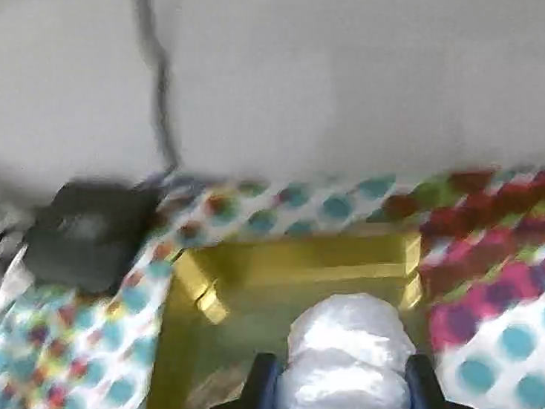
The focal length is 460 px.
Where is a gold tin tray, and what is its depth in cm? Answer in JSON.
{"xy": [235, 295], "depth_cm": 31.0}
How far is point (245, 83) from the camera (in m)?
0.304
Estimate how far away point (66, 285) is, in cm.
31.9
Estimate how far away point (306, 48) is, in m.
0.280
